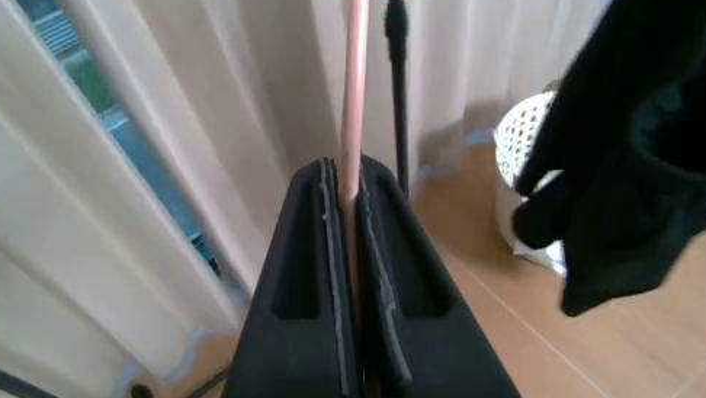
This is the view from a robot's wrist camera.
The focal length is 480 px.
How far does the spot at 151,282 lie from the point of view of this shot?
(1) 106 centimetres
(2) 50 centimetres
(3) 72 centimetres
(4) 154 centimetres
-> 1
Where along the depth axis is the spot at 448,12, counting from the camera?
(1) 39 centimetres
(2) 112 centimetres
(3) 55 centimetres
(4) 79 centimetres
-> 2
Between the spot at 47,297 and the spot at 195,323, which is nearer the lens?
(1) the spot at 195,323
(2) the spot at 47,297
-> 2
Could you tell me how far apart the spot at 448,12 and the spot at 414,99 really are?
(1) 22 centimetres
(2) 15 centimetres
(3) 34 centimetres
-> 1
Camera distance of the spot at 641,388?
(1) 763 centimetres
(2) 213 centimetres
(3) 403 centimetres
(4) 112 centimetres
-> 4
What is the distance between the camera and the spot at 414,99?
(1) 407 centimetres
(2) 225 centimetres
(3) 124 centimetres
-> 3
